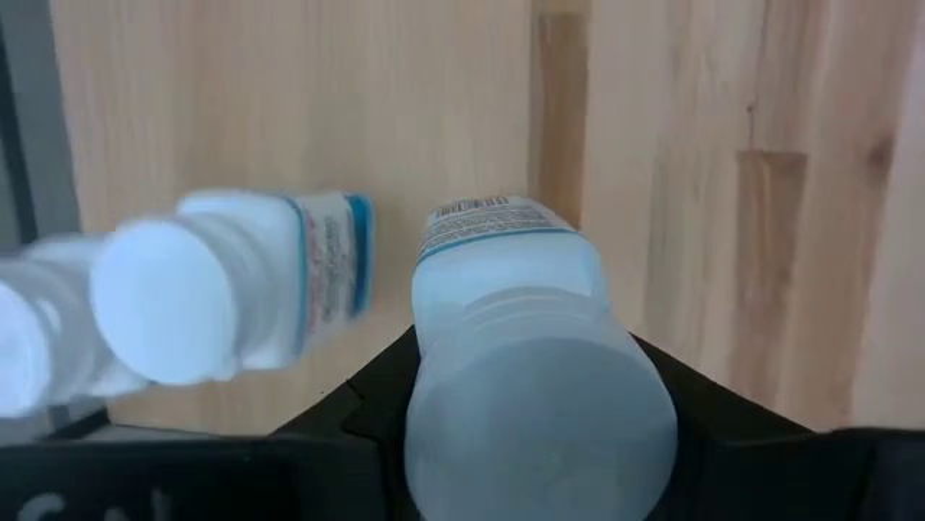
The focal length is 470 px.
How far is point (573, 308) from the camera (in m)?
0.08
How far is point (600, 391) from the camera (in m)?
0.07
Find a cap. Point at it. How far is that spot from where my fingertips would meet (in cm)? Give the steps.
Where the fingertips would meet: pixel (510, 347), depth ≈ 11.0 cm
Cap: pixel (162, 277), depth ≈ 10.7 cm
Forward = object depth − fingertip depth = 10.7 − 11.0 = -0.3 cm
Right of the fingertips ≈ -8.0 cm
Down from the fingertips ≈ -1.6 cm
Distance = √(forward² + right² + down²) = √((-0.3)² + (-8.0)² + (-1.6)²) = 8.2 cm
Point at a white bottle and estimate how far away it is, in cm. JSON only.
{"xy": [541, 440], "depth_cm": 6.5}
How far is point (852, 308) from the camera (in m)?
0.29
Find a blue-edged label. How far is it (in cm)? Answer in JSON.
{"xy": [473, 219], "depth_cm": 11.0}
